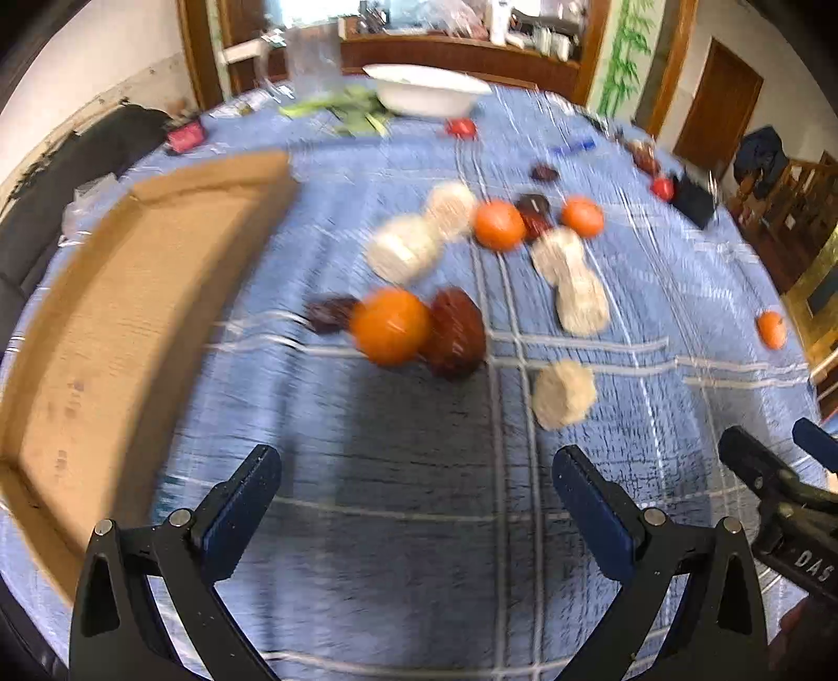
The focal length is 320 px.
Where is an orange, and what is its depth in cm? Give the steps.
Pixel: (391, 325)
Edge pixels: (363, 353), (418, 298)
Apparent size = √((418 − 363)² + (353 − 298)²) = 78 px
True size ≈ 3.2 cm
Depth = focal length × true size ÷ apparent size = 320 × 3.2 ÷ 78 = 13.1 cm
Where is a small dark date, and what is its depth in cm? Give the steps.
Pixel: (455, 346)
Edge pixels: (431, 329), (485, 339)
Apparent size = √((485 − 431)² + (339 − 329)²) = 55 px
True size ≈ 2.3 cm
Depth = focal length × true size ÷ apparent size = 320 × 2.3 ÷ 55 = 13.4 cm
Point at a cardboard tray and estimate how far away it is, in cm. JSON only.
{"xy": [144, 341], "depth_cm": 14.4}
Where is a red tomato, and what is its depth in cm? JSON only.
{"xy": [464, 129], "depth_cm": 26.1}
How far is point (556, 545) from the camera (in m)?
0.106
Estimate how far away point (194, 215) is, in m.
0.210
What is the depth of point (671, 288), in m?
0.185
